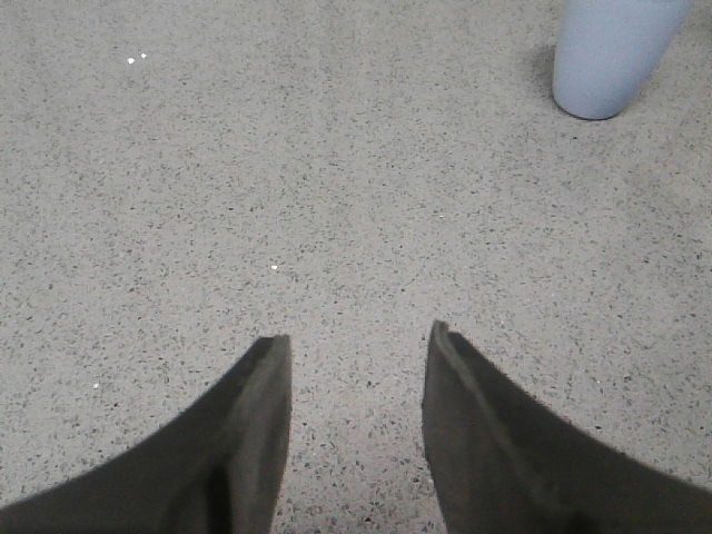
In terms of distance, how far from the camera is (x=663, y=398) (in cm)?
28.7

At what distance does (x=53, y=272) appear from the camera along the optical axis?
33.6 cm

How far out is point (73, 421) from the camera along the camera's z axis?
281mm

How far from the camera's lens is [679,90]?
1.434 feet

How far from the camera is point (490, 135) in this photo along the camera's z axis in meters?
0.407

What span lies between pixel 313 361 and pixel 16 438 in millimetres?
153

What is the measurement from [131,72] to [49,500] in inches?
17.86

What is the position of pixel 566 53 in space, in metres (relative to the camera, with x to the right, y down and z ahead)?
(0.149, -0.133, 0.389)

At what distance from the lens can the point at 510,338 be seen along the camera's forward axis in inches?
12.11

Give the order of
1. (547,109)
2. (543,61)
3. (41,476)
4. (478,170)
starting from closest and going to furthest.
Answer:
(41,476)
(478,170)
(547,109)
(543,61)

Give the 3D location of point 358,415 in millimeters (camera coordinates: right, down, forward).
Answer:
(1, 89, 282)

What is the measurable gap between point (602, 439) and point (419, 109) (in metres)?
0.263

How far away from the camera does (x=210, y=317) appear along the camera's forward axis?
1.038 feet

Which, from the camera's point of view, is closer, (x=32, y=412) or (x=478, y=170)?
(x=32, y=412)

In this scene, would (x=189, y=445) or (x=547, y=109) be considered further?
(x=547, y=109)

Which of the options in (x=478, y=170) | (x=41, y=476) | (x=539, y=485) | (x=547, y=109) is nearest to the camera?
(x=539, y=485)

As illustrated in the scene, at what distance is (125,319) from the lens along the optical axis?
1.035ft

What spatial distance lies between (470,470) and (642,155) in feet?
1.219

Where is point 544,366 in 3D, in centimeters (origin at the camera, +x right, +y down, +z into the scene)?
(10.2, 6.8, 29.8)

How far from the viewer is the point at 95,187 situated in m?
0.378

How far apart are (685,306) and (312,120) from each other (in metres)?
0.279

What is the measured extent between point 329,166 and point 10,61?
0.986ft

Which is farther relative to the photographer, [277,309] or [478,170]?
[478,170]
